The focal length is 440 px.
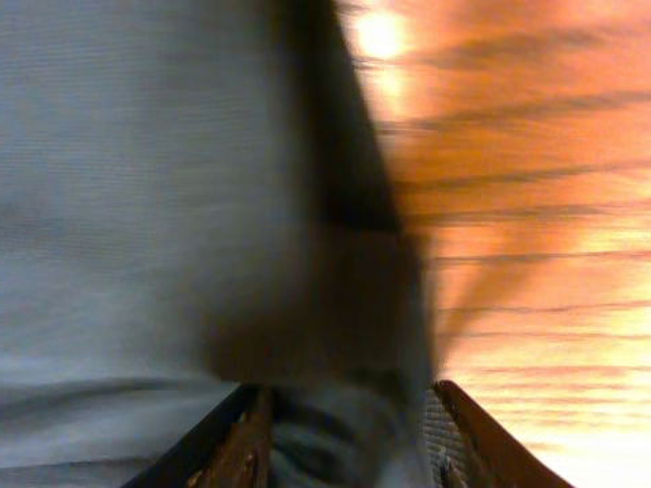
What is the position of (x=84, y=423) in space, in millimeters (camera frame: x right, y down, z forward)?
(-70, 52, 130)

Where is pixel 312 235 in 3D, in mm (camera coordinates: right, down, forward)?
(-3, -2, 92)

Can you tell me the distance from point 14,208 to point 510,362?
118mm

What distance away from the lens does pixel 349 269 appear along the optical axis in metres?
0.095

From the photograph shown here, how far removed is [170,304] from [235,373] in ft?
0.080

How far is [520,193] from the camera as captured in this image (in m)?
0.082

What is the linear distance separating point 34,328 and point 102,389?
2.4 cm

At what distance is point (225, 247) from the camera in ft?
0.317

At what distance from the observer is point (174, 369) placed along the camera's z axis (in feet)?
0.378

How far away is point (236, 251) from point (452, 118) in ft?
0.170

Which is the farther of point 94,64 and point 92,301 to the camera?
point 92,301

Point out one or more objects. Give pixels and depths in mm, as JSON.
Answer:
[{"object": "fabric", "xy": [95, 204], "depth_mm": 96}]

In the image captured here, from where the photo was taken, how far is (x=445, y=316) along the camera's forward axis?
0.321 feet

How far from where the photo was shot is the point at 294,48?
0.249 feet

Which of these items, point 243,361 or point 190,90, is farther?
point 243,361

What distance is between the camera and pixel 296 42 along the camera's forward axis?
0.075m

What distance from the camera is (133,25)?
77 millimetres
